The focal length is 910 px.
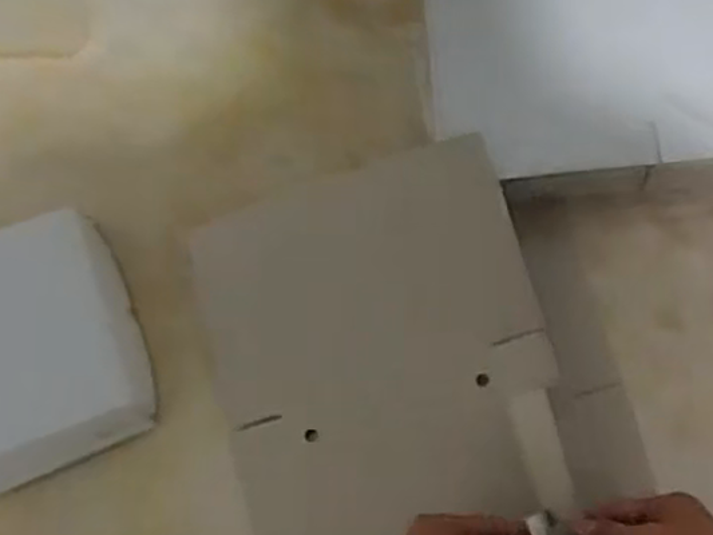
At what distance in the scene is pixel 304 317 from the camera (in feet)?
2.252

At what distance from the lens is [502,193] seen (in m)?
0.659

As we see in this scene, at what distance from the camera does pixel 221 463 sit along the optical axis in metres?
0.664

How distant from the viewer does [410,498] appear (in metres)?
0.638

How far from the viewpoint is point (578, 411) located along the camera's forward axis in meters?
0.632

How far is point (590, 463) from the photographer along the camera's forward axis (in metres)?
0.621

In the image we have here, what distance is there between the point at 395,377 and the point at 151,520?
0.191 metres

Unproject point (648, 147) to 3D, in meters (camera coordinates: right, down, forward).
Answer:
(0.218, -0.090, 0.656)

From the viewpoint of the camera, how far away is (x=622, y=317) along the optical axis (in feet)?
2.108

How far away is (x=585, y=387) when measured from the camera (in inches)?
24.98

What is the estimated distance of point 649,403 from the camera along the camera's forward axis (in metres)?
0.625

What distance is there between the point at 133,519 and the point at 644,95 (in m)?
0.476

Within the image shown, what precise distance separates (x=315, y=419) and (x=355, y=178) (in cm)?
17.9

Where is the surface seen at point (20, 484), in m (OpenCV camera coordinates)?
(-0.217, 0.148, 0.658)

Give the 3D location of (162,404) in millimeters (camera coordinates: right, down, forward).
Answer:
(-133, 100, 687)

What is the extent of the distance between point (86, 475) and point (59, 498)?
0.021 m
